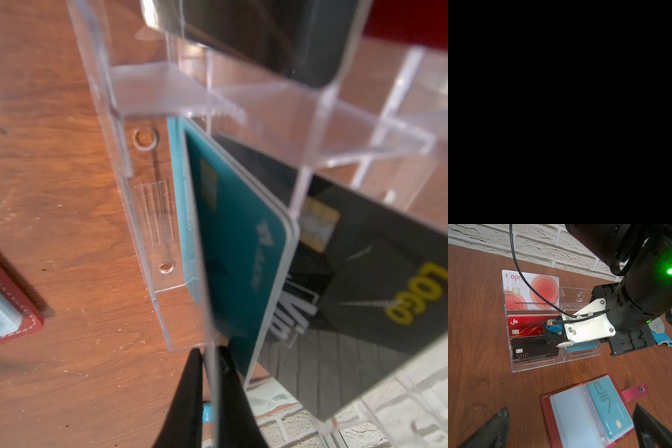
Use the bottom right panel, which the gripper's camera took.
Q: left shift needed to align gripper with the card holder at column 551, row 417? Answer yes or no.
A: Yes.
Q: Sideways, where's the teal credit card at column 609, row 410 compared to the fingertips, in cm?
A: 7.0 to the right
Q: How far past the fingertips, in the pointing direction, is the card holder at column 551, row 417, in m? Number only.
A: 0.064
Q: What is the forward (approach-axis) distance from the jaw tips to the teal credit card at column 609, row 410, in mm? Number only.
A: 88
